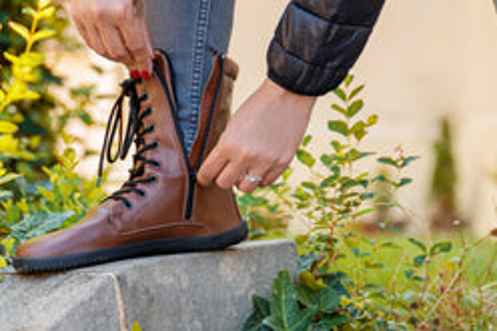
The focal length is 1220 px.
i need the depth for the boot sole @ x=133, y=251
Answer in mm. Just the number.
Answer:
1335
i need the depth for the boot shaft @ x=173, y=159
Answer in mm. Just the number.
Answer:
1363
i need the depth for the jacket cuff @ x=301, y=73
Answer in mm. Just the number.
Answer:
1240
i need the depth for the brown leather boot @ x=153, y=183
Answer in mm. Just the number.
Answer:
1352
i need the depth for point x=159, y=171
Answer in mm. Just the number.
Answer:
1359
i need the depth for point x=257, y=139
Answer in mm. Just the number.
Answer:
1262
